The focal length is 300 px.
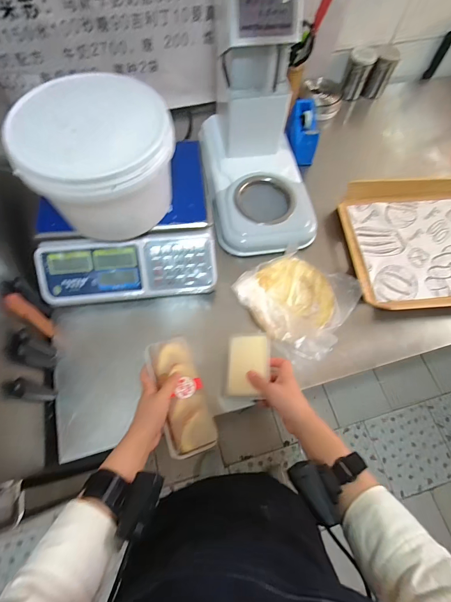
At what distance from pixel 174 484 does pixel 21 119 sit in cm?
115.8

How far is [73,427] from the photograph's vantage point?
52.9 cm

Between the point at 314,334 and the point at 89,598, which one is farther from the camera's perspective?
the point at 314,334

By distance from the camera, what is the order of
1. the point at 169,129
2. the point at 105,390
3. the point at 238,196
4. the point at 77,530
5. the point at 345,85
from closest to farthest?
the point at 77,530 → the point at 169,129 → the point at 105,390 → the point at 238,196 → the point at 345,85

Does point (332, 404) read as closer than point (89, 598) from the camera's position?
No

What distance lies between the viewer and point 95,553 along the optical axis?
12.59 inches

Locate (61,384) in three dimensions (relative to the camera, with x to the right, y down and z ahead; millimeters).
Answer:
(-301, 153, 555)

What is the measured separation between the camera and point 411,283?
2.148ft

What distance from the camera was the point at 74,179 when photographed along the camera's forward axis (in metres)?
0.42

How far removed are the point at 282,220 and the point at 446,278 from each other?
0.38m

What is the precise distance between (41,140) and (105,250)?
0.20 meters

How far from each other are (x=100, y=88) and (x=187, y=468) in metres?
1.18

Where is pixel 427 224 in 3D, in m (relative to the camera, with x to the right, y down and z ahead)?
(0.480, -0.182, 0.718)

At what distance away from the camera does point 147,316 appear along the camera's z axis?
614mm

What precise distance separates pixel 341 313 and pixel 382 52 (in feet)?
2.44

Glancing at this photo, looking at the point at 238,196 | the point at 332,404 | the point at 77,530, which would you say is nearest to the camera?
the point at 77,530

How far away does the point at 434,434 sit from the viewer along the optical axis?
1259 mm

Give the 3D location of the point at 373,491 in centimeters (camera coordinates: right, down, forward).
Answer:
(17.3, 22.2, 35.3)

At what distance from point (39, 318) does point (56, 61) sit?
0.58 metres

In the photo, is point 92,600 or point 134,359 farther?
point 134,359

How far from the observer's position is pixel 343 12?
2.431ft

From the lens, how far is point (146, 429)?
0.43 meters

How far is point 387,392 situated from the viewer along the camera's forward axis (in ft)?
4.29
